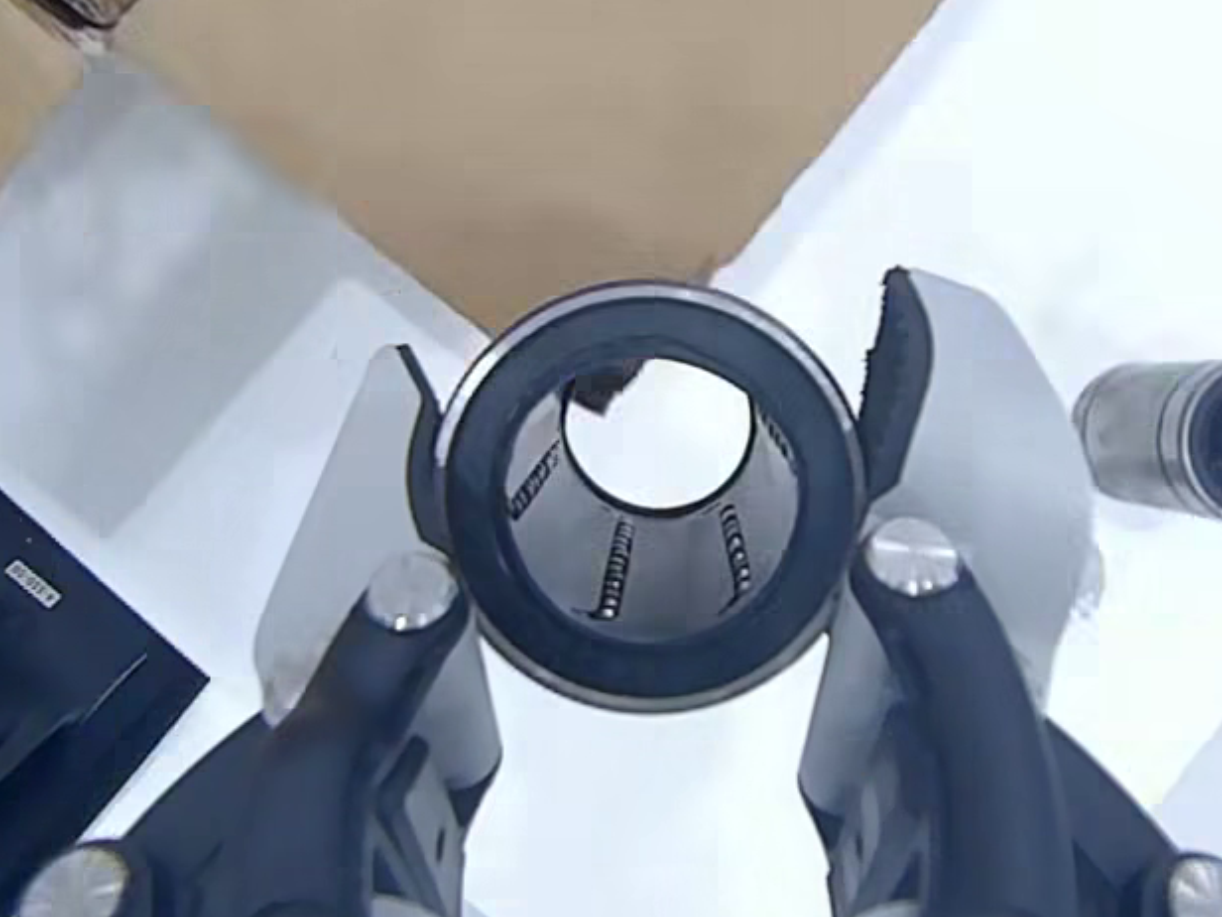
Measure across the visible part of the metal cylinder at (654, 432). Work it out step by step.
Physical size: about 4.7 cm
Edges: (654, 282), (654, 711)
Apparent size = 711 - 282 = 429 px
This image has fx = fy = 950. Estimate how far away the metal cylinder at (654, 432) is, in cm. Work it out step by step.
Depth = focal length * physical size / apparent size = 950 * 4.7 / 429 = 10.4 cm
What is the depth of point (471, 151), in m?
0.18
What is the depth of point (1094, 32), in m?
0.35
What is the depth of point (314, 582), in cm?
9.4
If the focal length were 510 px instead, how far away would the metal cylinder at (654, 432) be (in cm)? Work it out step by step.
Depth = focal length * physical size / apparent size = 510 * 4.7 / 429 = 5.6 cm
